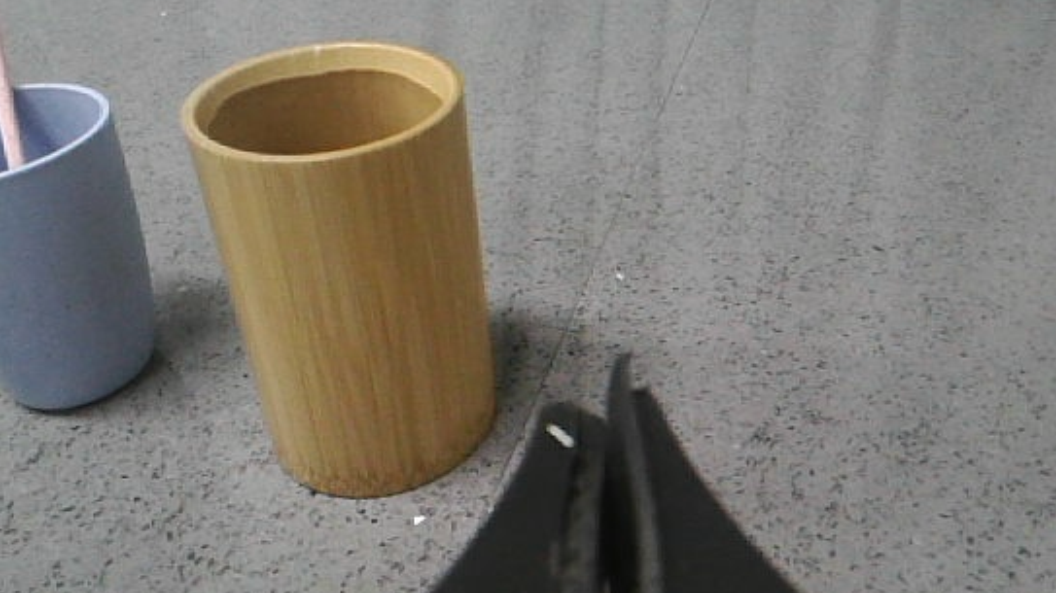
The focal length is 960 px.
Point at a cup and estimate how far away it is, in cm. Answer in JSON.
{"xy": [45, 255], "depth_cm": 32.4}
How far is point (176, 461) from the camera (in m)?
0.34
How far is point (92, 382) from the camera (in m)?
0.36
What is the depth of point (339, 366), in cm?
29.1
